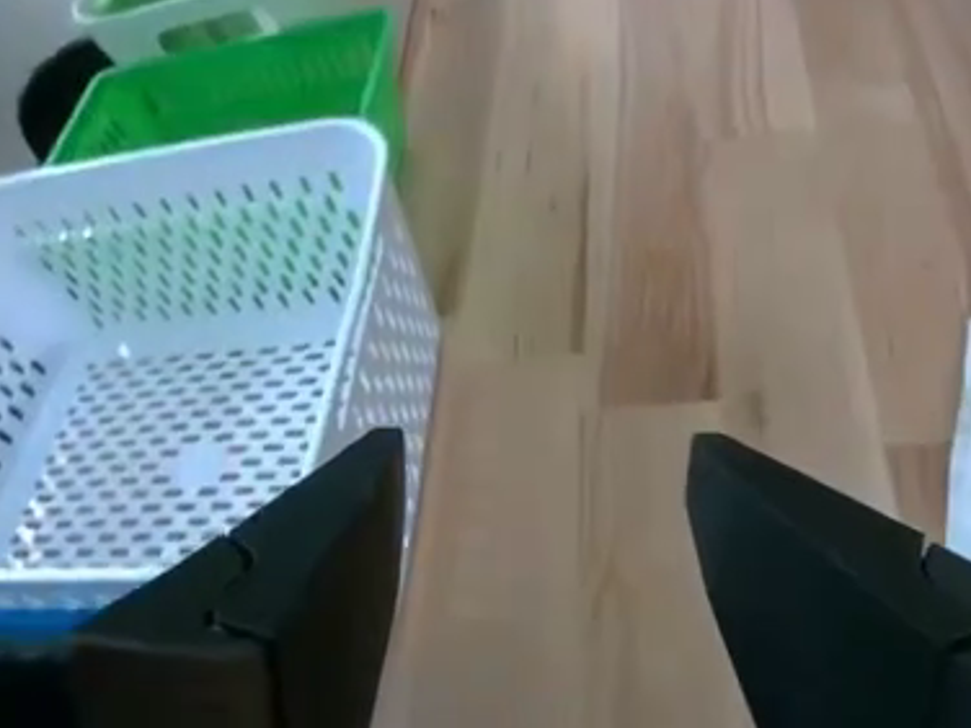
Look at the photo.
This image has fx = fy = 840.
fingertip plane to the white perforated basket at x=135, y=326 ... 23.1 centimeters
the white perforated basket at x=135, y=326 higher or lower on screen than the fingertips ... higher
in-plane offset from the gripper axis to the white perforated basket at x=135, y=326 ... 15.2 centimeters left, then 5.9 centimeters down
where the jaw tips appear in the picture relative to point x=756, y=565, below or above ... above
